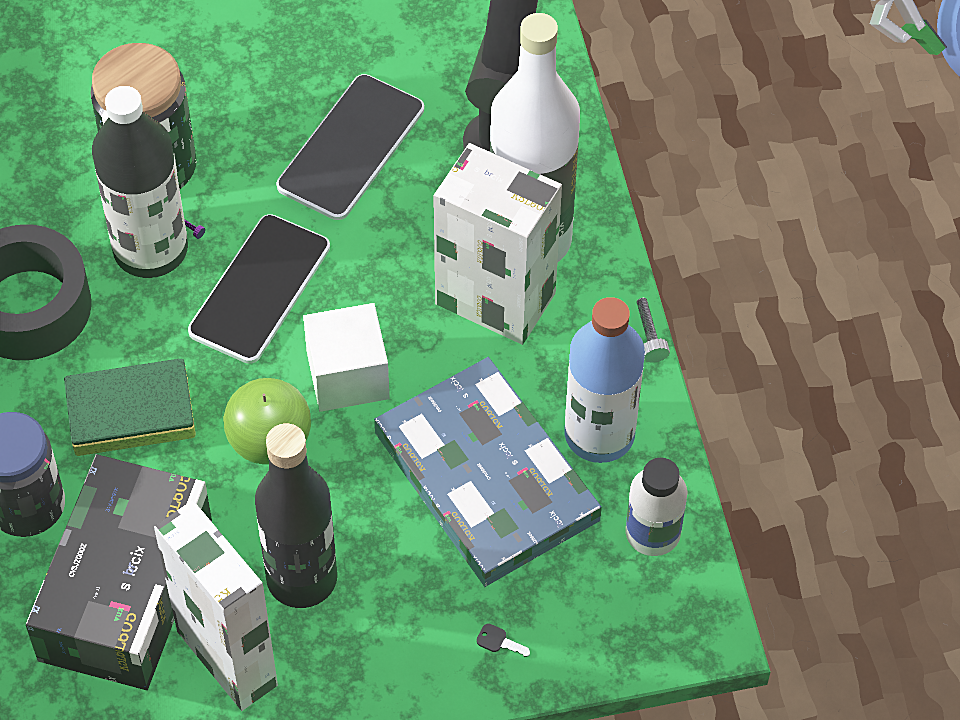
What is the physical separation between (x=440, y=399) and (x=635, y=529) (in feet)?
0.686

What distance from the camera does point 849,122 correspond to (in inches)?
137.88

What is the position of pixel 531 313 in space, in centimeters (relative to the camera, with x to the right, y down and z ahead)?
(4.5, -4.1, 224.1)

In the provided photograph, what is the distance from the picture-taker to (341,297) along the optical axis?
2288 millimetres

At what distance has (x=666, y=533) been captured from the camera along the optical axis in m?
2.122

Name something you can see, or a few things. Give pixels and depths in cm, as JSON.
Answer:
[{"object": "key", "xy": [499, 640], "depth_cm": 210.9}]

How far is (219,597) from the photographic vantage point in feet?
6.301

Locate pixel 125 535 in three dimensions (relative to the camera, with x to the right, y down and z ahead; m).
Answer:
(-0.290, 0.143, 2.082)

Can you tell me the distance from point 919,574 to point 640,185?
669 millimetres

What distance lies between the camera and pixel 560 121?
2.138 m

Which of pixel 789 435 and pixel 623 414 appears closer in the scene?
pixel 623 414

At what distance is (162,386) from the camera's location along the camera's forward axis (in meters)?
2.208

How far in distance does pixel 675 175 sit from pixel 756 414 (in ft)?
1.262

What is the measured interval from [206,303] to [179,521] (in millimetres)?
365

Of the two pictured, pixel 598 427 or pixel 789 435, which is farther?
pixel 789 435

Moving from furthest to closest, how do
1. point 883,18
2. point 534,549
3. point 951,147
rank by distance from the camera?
point 951,147 → point 534,549 → point 883,18

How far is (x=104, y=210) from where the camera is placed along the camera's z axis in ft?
7.354

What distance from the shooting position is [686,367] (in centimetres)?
329.5
